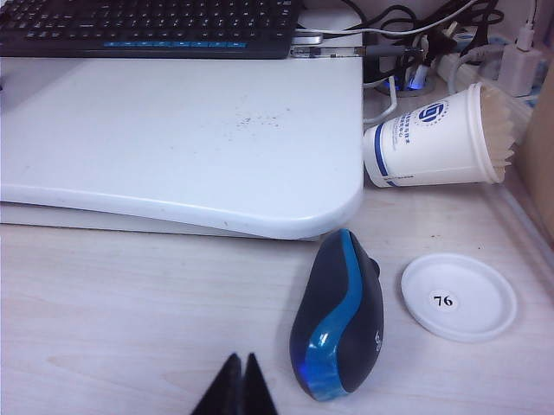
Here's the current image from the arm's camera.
Query: Depth estimate for the spot at pixel <349, 89>, please. In centimetres, please. Just the number.
Result: 38.8
Query: The spot at pixel <447, 110> is how far from the camera, in centimetres? Just the number.
Result: 28.9
Query: Could you check which is nearer to the camera, the spot at pixel <274, 31> or the spot at pixel <125, 132>?
Result: spot at pixel <125, 132>
Query: What's the distance to the spot at pixel <171, 178> from the camera position, in centimetres? Just the number.
Result: 28.9
